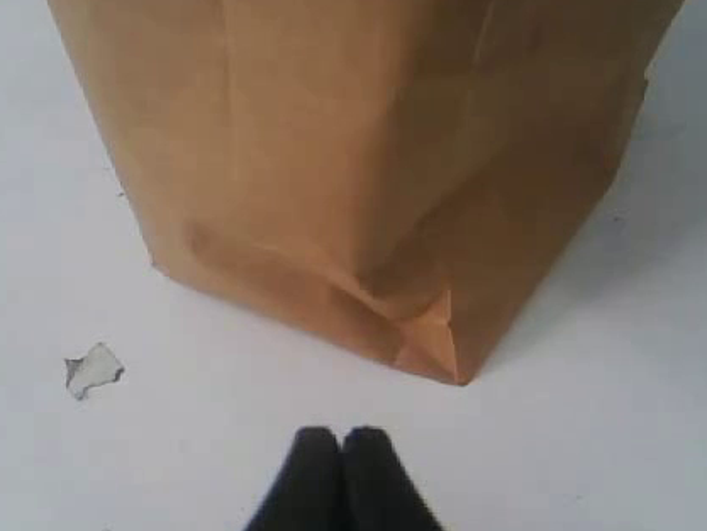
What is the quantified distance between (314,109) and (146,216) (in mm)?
96

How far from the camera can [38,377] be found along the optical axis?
26.9cm

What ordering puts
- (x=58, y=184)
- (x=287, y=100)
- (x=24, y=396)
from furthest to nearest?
1. (x=58, y=184)
2. (x=24, y=396)
3. (x=287, y=100)

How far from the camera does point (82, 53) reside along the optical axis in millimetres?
234

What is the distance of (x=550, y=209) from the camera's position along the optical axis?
0.951 feet

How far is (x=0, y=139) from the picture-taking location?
0.384 metres

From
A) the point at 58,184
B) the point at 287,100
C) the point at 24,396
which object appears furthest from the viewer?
the point at 58,184

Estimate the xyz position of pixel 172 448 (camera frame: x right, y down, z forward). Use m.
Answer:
(-0.053, 0.054, 0.245)

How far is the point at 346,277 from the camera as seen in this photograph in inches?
9.66

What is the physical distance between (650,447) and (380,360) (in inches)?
3.25

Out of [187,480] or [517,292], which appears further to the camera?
[517,292]

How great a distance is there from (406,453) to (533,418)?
40 millimetres

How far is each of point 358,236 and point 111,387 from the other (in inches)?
3.78

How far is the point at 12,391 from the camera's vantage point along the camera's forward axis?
0.265 metres

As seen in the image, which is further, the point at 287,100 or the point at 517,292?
the point at 517,292

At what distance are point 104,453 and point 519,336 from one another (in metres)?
0.135

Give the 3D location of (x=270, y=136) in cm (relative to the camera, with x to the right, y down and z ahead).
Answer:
(-2.2, -3.5, 22.3)

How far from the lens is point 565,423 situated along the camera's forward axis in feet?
0.813

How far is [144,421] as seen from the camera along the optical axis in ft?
0.830

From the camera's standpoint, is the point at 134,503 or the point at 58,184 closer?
the point at 134,503

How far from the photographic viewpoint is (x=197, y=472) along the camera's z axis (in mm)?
238

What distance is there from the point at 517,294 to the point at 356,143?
0.335 feet

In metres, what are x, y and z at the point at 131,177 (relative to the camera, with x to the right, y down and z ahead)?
(-0.071, -0.028, 0.265)
